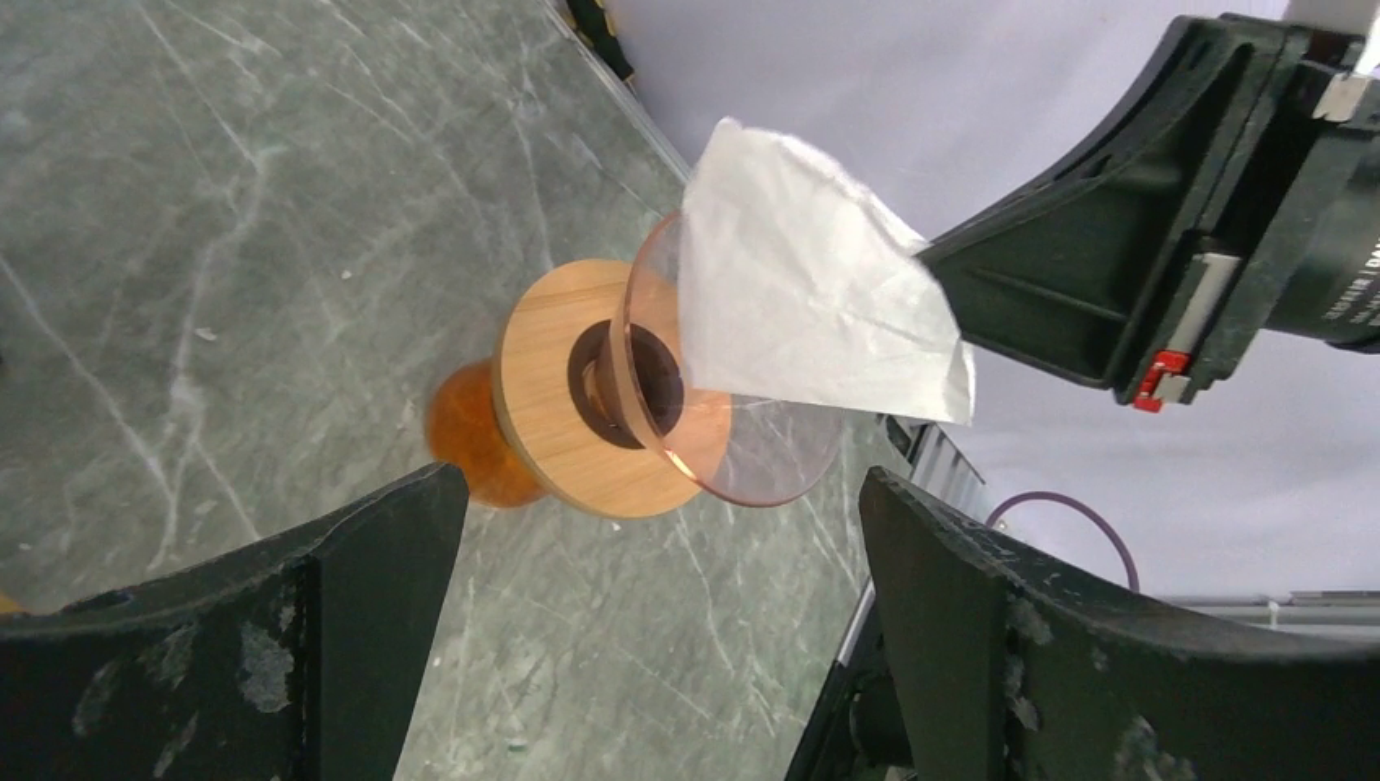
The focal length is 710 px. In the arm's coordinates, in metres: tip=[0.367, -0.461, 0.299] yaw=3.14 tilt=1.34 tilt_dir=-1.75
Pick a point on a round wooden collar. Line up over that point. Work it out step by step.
Round wooden collar: pixel (615, 480)
Going straight down, the gripper lands at: (348, 594)
Error right in the picture ≈ 0.069 m
Error up in the picture ≈ 0.041 m
Picture right, in the arm's axes = (cos(yaw), sin(yaw)) = (cos(3.14), sin(3.14)) = (-1.000, 0.002)
Picture up, in the arm's axes = (-sin(yaw), cos(yaw)) = (-0.002, -1.000)
Move = error right × picture right + error up × picture up = 0.069 × (-1.000, 0.002) + 0.041 × (-0.002, -1.000) = (-0.069, -0.041) m
New position = tip + move = (0.367, -0.461) + (-0.069, -0.041) = (0.298, -0.502) m
Distance to move = √((-0.069)² + (-0.041)²) = 0.080 m
Lined up before moving (within 0.02 m)? 0.080 ≥ 0.02, so no
